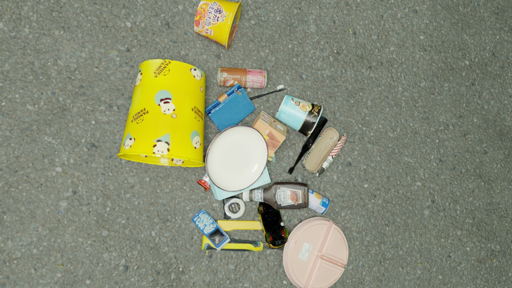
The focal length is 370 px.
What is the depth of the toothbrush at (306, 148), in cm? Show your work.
Edges: (325, 117), (289, 173)
Real span across the line of sight ≈ 21.1 cm
Span in the image = √((325 - 289)² + (173 - 117)²) = 67 px
Distance from the camera = focal length × real span / span in the image = 370 × 21.1 / 67 = 116.5 cm
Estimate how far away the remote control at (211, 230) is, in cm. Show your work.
Edges: (196, 213), (224, 245)
Real span across the line of sight ≈ 12.6 cm
Span in the image = √((224 - 196)² + (245 - 213)²) = 43 px
Distance from the camera = focal length × real span / span in the image = 370 × 12.6 / 43 = 108.4 cm
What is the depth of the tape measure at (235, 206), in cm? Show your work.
Edges: (223, 207), (245, 207)
Real span across the line of sight ≈ 6.7 cm
Span in the image = 245 - 223 = 22 px
Distance from the camera = focal length × real span / span in the image = 370 × 6.7 / 22 = 112.7 cm
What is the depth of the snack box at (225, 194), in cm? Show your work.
Edges: (212, 191), (269, 176)
Real span across the line of sight ≈ 17.7 cm
Span in the image = √((269 - 212)² + (191 - 176)²) = 59 px
Distance from the camera = focal length × real span / span in the image = 370 × 17.7 / 59 = 111.0 cm
